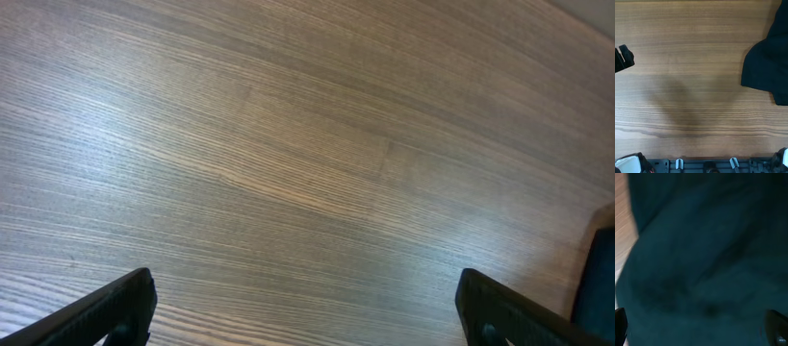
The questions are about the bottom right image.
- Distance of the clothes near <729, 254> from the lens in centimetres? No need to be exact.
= 23
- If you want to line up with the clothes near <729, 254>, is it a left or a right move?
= right
